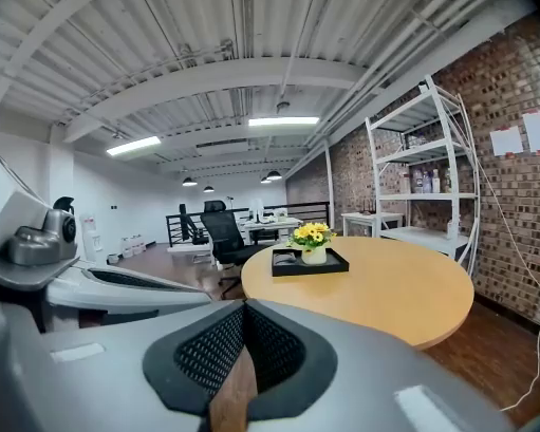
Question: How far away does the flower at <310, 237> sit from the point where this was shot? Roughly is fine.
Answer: Looks like 0.7 m.

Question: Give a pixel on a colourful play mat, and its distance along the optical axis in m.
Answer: No colourful play mat in view, so I can't say.

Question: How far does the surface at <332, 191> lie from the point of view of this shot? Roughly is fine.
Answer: Around 4.0 m.

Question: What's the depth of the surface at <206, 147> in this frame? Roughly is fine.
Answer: 3.7 m or so.

